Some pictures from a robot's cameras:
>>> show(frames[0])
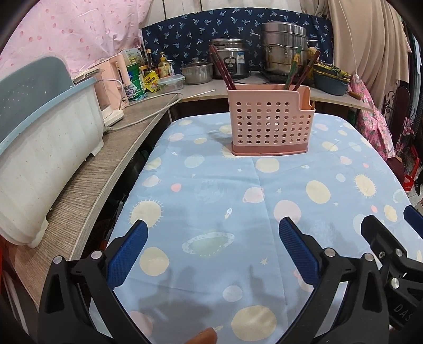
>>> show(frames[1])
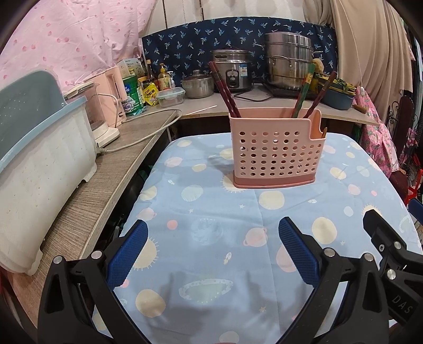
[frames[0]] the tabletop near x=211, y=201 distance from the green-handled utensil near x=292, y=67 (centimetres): 30
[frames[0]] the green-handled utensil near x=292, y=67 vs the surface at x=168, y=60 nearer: green-handled utensil near x=292, y=67
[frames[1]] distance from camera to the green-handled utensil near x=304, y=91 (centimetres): 22
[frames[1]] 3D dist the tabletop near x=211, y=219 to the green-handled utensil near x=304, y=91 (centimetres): 27
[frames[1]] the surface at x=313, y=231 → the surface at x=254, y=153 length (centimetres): 17
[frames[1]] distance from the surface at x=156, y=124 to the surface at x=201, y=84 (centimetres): 42
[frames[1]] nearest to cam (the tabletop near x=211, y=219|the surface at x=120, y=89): tabletop near x=211, y=219
